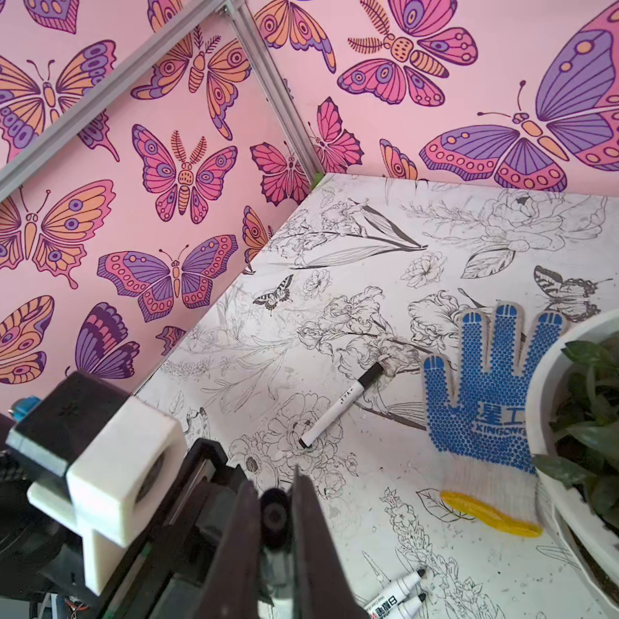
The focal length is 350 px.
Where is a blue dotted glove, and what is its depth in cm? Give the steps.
Location: (483, 396)
Endpoints: (472, 514), (500, 305)
Span in the image = √((500 - 472)² + (514 - 305)²) = 211 px
Actual span ≈ 21.6 cm
Depth = focal length × actual span / span in the image = 350 × 21.6 / 211 = 35.8 cm
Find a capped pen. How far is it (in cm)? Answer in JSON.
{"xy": [341, 408], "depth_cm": 43.2}
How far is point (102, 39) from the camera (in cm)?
56.8
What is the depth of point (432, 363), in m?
0.41
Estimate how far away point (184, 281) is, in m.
0.77
